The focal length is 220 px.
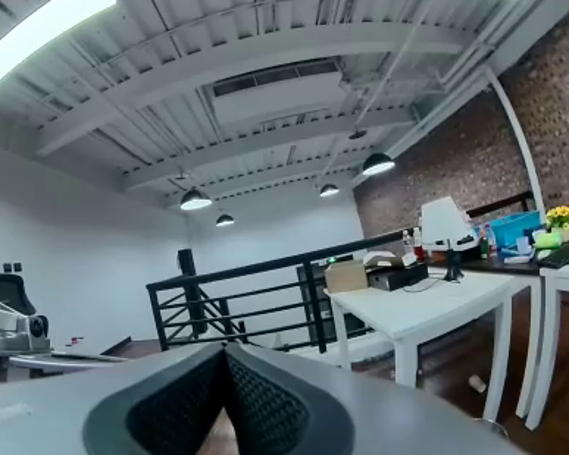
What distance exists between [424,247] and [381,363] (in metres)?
0.96

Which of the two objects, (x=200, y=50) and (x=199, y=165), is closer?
(x=200, y=50)

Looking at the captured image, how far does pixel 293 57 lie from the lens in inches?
71.86

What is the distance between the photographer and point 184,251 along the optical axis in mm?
2811

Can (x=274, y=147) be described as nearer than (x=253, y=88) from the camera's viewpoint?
No

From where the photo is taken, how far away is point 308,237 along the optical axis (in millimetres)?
5648

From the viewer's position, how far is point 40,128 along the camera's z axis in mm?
1485

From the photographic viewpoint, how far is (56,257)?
68.05 inches

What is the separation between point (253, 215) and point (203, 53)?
4.17 metres

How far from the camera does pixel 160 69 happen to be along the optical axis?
1633 mm

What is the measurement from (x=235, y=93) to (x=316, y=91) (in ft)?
3.12

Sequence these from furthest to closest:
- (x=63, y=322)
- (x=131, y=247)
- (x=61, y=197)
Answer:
(x=131, y=247)
(x=61, y=197)
(x=63, y=322)

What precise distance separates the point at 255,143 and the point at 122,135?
2078mm

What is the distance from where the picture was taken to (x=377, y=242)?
6.291 ft

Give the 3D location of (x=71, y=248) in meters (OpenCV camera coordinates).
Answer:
(-2.646, 0.261, 1.984)

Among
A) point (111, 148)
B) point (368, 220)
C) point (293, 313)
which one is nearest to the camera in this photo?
point (111, 148)

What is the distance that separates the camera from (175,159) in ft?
11.41

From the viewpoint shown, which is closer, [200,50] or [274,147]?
[200,50]

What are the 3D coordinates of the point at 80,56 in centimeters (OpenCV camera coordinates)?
(-162.1, -153.2, 110.6)

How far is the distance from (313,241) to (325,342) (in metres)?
3.90

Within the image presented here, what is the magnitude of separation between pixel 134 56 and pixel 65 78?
0.72 meters

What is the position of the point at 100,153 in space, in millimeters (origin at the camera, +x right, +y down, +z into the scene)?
(-2701, -1183, 2541)

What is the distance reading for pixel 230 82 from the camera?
6.862 feet
